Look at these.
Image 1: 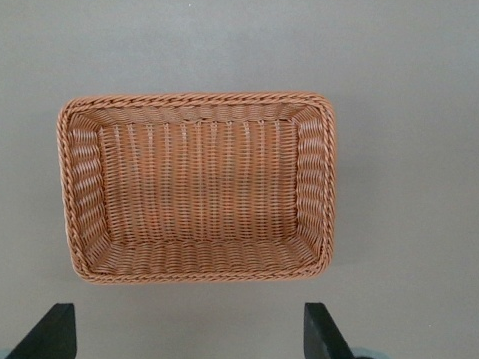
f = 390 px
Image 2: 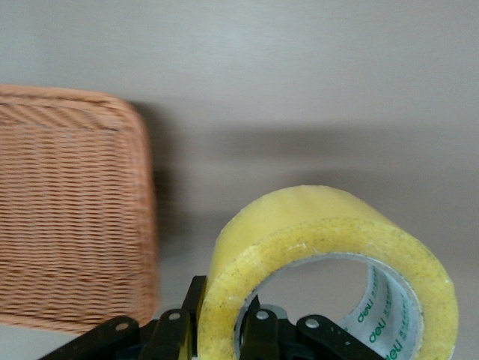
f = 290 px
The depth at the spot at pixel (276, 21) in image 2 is 24 centimetres.
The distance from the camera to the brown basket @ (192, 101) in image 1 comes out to 46 centimetres.
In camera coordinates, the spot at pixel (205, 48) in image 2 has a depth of 25 centimetres.
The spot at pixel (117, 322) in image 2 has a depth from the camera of 11 centimetres.
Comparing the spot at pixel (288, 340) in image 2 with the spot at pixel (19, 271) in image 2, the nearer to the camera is the spot at pixel (288, 340) in image 2.
